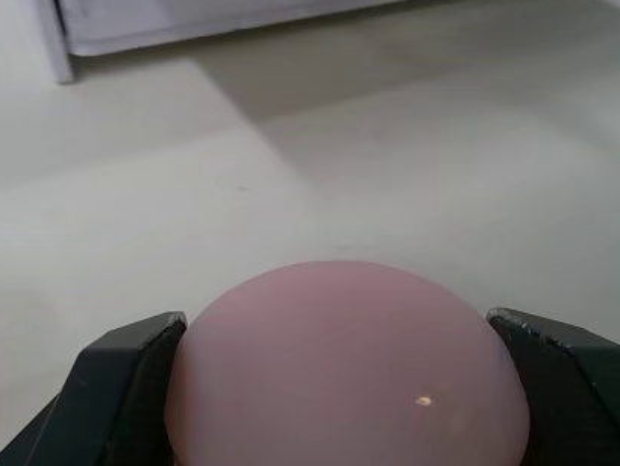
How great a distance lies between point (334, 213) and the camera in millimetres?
148

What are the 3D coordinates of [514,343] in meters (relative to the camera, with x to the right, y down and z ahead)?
(0.031, 0.017, 0.090)

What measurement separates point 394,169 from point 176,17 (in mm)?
90

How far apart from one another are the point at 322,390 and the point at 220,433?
0.59 inches

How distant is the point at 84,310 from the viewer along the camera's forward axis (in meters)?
0.121

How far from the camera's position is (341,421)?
0.078 m

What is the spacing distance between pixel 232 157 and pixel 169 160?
0.057 ft

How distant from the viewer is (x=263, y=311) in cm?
9.4

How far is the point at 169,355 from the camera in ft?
0.286

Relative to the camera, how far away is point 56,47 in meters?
0.182

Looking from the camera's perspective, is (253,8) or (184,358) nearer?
(184,358)

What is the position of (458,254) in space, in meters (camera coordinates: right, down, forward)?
(0.033, 0.005, 0.137)

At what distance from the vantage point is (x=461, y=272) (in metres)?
0.131

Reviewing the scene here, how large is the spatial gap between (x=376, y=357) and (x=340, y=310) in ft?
0.035

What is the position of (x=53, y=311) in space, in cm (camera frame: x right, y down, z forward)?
(-5.3, 1.6, 12.1)

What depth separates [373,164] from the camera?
0.537 ft

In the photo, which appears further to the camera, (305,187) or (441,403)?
(305,187)

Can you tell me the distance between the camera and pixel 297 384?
0.082 meters

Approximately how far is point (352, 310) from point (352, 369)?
0.46 inches

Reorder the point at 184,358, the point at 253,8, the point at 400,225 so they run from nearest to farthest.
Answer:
1. the point at 184,358
2. the point at 400,225
3. the point at 253,8

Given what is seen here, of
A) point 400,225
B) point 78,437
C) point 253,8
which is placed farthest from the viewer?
point 253,8

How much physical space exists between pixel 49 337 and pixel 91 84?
10.9 centimetres
